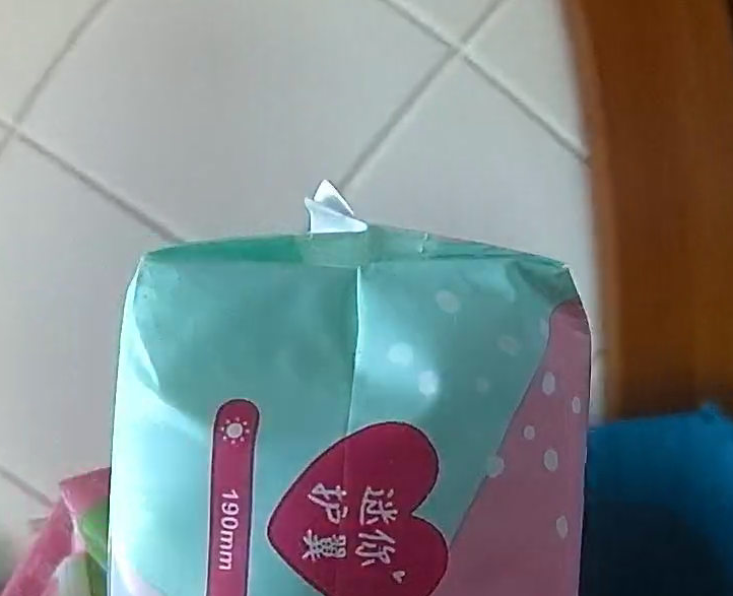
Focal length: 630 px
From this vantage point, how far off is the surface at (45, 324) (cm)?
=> 75.7
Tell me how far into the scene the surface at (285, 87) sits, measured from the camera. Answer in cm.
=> 76.0
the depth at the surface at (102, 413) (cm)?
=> 77.8
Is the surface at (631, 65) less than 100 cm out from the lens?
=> Yep.
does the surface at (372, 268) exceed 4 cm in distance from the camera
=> Yep.
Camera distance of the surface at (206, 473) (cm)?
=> 5.9
